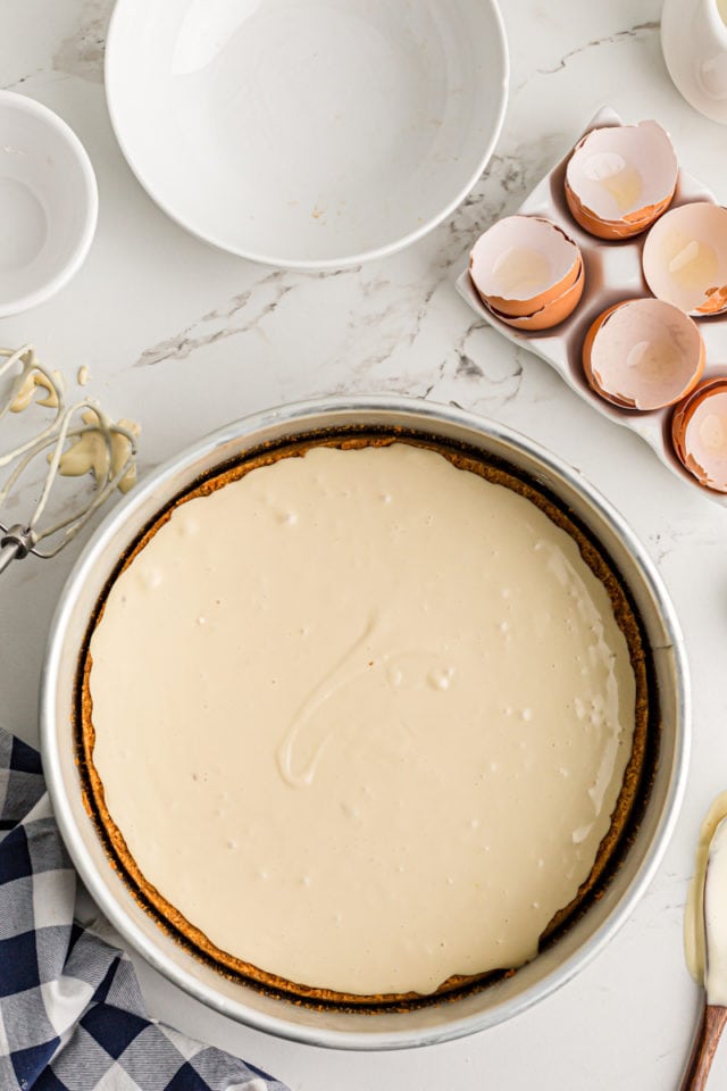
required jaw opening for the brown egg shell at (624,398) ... 1.7 inches
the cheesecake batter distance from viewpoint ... 23.4 inches
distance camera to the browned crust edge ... 23.4 inches
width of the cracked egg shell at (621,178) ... 1.6 inches
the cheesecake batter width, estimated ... 8.2 inches
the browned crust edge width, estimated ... 8.4 inches
